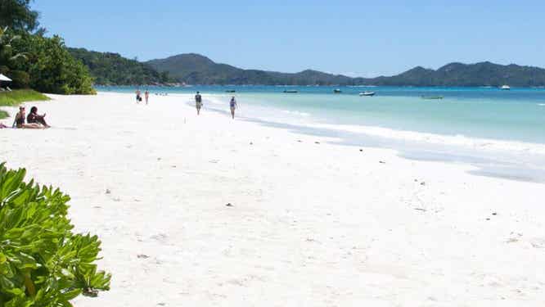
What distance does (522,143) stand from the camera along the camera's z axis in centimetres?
2065

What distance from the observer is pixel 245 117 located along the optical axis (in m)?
37.5

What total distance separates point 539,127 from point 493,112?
19142 millimetres

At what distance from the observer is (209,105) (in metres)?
56.7

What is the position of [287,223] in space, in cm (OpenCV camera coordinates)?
(18, 73, 712)

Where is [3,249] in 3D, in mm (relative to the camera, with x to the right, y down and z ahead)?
(-1086, 387, 2906)

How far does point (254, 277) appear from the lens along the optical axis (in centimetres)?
516

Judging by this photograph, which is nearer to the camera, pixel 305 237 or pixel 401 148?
pixel 305 237

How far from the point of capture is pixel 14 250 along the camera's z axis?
299 centimetres

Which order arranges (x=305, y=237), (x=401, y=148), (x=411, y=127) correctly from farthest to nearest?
1. (x=411, y=127)
2. (x=401, y=148)
3. (x=305, y=237)

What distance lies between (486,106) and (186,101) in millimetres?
28702

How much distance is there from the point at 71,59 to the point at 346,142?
45.4m

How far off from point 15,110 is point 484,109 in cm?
3911

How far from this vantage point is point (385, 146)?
780 inches

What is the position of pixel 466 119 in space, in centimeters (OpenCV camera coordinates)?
(1144, -202, 3805)

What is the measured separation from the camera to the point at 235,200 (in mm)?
8333

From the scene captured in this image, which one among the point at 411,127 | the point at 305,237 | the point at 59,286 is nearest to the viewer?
the point at 59,286

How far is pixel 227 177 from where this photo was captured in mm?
10239

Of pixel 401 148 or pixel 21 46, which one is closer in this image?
pixel 401 148

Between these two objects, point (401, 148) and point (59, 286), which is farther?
point (401, 148)

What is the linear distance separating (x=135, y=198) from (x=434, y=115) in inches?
1450

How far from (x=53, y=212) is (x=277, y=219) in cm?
341

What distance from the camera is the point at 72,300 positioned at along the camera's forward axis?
4493mm
